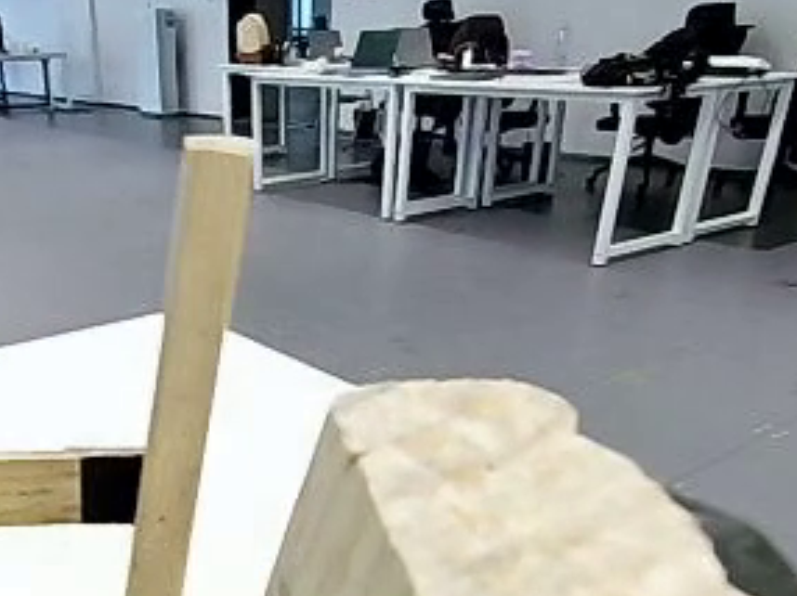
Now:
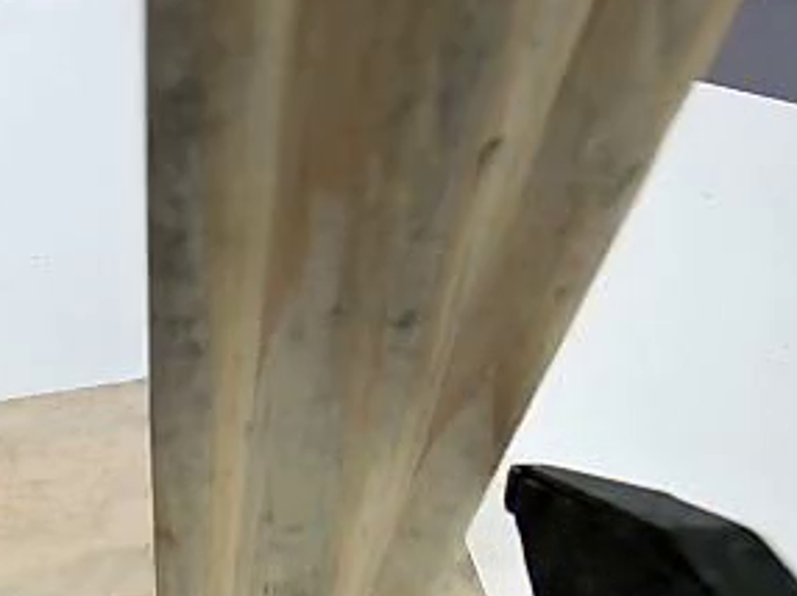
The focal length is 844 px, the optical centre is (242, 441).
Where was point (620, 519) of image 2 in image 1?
on the gripper
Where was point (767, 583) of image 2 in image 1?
on the gripper
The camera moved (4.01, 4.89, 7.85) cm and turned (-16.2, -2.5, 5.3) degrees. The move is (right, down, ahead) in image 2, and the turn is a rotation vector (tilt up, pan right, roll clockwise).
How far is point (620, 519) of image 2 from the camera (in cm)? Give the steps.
Match in image 1: it moves with the camera, so can't triangulate
Estimated depth ~ 7.7 cm
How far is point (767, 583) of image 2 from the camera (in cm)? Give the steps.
Match in image 1: it moves with the camera, so can't triangulate
Estimated depth ~ 6.5 cm
